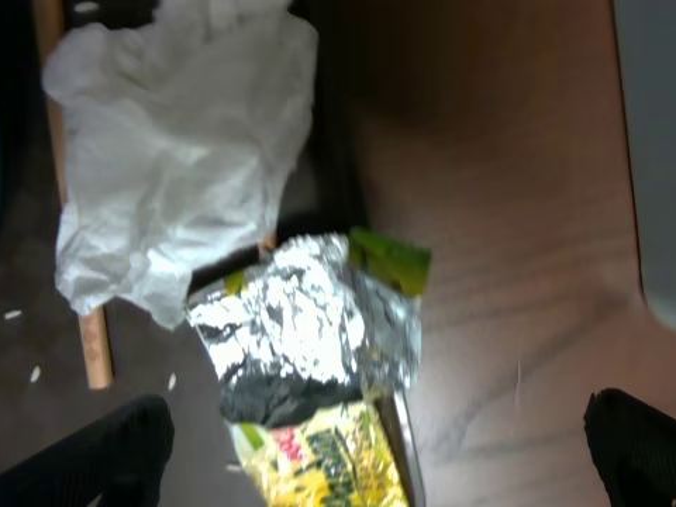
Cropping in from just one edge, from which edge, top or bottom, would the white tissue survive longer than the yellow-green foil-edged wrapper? Bottom.
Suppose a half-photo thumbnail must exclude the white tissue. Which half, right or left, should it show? Right.
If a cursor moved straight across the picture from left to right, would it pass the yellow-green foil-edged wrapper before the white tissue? No.
